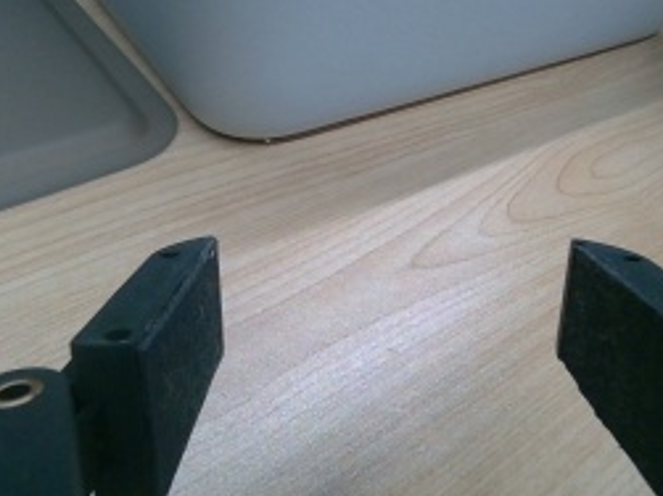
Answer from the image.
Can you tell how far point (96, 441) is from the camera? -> 7 cm
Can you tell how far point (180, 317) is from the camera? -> 8 cm
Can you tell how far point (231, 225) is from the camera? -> 18 cm
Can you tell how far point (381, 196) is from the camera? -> 20 cm
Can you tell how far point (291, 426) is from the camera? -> 14 cm
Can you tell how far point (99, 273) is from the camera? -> 16 cm
